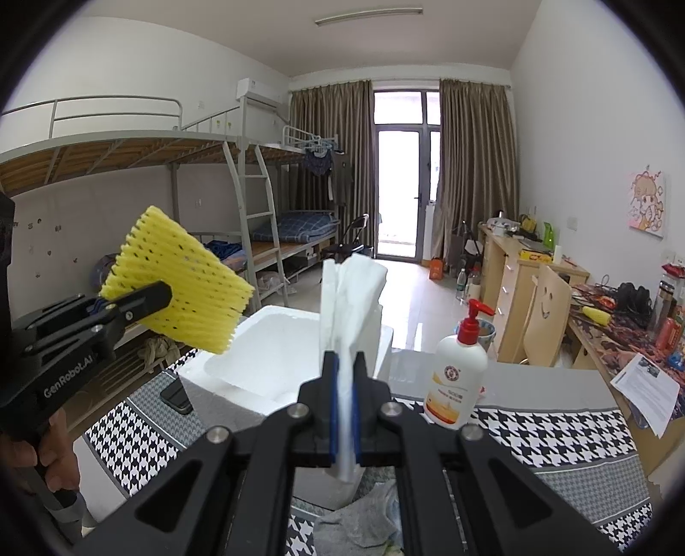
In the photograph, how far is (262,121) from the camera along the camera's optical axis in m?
2.993

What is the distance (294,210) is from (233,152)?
223.4 centimetres

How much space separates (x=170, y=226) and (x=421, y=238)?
3.699 meters

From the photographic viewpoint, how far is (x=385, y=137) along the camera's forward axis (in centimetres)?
326.9

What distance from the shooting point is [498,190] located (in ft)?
9.238

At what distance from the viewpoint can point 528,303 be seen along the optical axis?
134.6cm

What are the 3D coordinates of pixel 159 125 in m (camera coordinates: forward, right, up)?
(1.683, -1.772, 1.610)

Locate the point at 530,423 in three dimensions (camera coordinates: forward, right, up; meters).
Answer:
(0.303, 0.303, -0.213)

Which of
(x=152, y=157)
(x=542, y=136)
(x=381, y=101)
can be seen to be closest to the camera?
(x=152, y=157)

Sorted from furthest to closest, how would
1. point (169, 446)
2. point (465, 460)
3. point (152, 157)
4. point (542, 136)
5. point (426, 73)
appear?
point (426, 73) > point (542, 136) > point (152, 157) > point (169, 446) > point (465, 460)

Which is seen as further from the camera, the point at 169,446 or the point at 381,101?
the point at 381,101

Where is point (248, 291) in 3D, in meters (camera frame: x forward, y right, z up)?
(0.207, -0.078, 0.000)

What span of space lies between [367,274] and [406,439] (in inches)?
3.59

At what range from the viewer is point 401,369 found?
0.468 meters

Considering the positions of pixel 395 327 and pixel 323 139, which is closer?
pixel 395 327

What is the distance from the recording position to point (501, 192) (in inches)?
109.81

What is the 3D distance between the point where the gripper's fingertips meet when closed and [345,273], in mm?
47

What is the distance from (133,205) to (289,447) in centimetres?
259.2

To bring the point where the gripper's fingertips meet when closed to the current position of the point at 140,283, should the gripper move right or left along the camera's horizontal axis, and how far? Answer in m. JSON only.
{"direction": "left", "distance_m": 0.133}

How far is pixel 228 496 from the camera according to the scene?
48 mm

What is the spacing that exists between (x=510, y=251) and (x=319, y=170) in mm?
2108

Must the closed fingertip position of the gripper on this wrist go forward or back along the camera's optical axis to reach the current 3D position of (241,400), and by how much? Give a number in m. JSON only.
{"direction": "forward", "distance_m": 0.057}

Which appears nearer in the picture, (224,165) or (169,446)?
(169,446)

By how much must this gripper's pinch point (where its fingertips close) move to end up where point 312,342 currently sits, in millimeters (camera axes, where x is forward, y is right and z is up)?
(202, -40, -28)

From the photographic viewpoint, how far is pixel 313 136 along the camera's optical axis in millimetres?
2673

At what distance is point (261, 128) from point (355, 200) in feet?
5.660

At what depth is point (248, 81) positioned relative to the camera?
229.0cm
